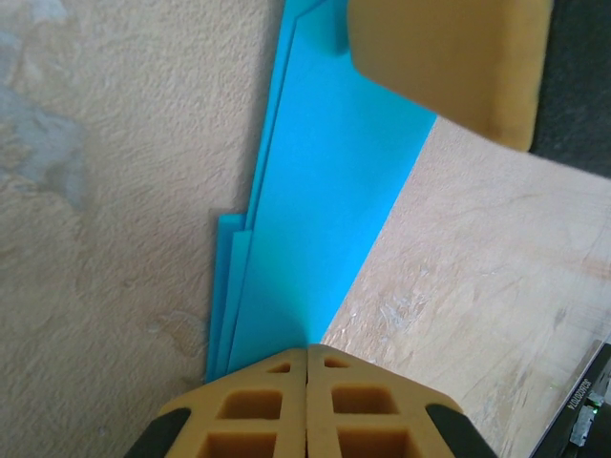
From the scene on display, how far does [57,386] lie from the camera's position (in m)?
0.06

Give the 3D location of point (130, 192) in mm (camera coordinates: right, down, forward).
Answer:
(-29, -6, 62)

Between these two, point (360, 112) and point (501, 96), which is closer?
point (501, 96)

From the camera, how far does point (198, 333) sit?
0.08 metres

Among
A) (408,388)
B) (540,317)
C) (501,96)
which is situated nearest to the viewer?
(501,96)

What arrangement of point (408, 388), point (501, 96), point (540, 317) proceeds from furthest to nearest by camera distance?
point (540, 317) → point (408, 388) → point (501, 96)

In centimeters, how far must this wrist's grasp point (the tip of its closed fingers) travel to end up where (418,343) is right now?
6.1

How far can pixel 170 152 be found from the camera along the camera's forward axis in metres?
0.07

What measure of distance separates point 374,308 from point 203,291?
0.06m

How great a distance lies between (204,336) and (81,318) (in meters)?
0.02

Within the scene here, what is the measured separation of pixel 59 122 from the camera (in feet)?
0.18

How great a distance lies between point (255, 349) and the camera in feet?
0.27

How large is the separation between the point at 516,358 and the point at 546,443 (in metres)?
0.17

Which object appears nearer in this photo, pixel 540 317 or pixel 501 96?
pixel 501 96

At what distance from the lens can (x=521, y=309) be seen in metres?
0.20

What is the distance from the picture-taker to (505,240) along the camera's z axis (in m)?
0.17

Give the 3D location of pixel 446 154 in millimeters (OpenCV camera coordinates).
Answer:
(47, -23, 120)

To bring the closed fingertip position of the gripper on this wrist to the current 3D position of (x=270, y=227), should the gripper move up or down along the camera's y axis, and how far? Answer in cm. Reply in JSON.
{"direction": "up", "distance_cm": 3.4}

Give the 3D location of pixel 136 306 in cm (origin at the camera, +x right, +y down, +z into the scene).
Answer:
(-3.0, 1.5, 6.7)

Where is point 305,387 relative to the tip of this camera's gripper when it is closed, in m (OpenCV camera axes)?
(0.000, -0.004, -0.023)

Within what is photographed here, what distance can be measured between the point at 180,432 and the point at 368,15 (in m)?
0.08

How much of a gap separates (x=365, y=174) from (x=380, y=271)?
1.39 inches

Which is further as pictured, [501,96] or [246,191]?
[246,191]

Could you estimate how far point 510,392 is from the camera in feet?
0.73

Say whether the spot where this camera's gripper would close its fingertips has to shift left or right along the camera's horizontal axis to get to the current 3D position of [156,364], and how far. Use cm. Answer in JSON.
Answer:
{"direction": "left", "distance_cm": 2.9}

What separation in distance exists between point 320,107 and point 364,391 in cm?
5.7

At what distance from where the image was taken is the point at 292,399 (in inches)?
2.61
